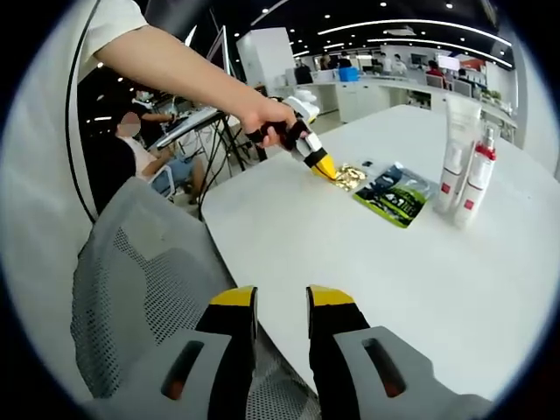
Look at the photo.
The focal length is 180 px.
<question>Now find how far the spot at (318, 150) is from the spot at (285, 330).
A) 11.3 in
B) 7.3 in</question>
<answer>A</answer>
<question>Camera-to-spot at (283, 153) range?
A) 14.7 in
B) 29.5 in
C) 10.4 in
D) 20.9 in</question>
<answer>D</answer>
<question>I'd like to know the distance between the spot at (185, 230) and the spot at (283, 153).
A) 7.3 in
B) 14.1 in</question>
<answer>B</answer>
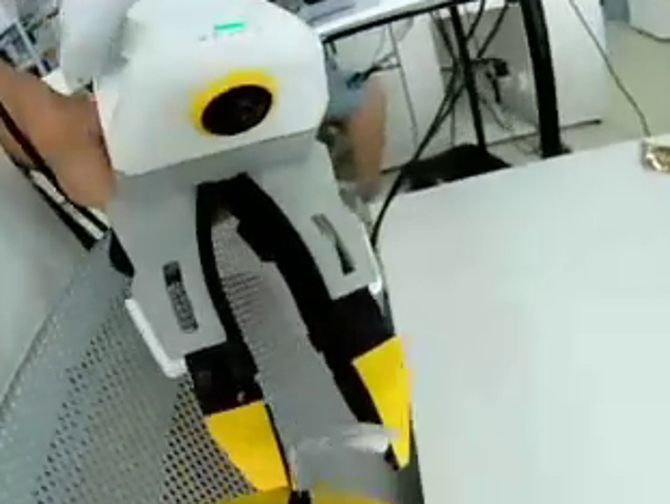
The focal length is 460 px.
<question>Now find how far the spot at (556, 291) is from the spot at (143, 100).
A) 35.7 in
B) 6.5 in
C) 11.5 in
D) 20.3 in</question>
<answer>C</answer>
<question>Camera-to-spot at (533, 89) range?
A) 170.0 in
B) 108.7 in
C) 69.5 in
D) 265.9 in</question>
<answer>C</answer>
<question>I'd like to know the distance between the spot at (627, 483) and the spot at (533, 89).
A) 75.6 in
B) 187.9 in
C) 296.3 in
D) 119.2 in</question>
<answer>A</answer>
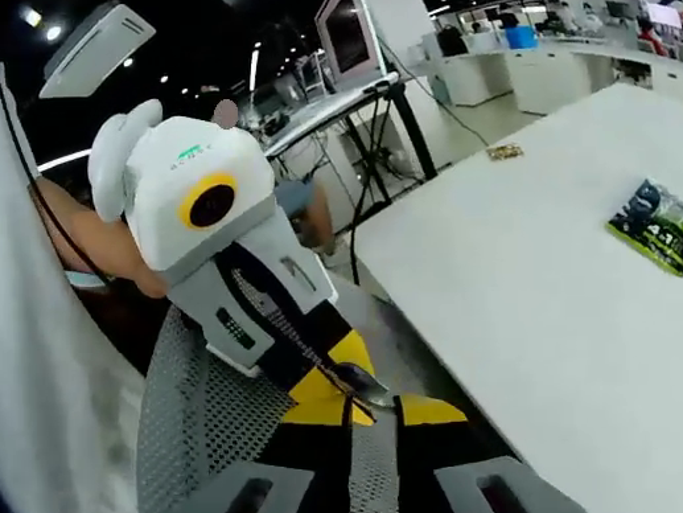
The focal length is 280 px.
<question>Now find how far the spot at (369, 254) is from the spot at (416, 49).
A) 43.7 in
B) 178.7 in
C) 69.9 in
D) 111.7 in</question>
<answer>B</answer>
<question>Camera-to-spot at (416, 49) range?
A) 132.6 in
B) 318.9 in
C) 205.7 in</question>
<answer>A</answer>
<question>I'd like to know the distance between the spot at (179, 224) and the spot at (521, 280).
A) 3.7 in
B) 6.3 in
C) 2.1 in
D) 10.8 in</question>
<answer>D</answer>
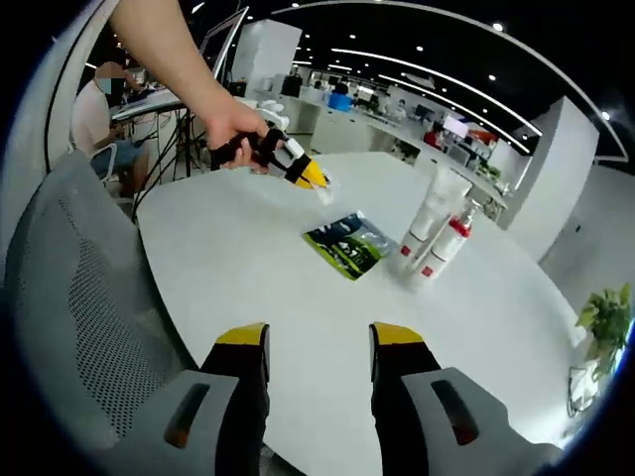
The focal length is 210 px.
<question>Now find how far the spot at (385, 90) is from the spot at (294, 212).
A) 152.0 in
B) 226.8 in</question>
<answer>B</answer>
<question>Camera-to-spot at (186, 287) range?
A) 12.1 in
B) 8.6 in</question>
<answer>B</answer>
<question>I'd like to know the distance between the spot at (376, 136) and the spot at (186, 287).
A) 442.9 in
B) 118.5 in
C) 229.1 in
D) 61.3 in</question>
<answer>B</answer>
